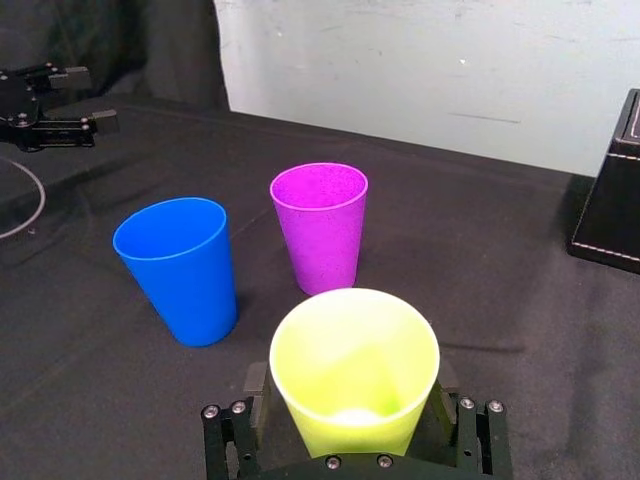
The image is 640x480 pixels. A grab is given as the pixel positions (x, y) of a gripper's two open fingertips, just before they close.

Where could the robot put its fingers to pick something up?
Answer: [[112, 290], [250, 243]]

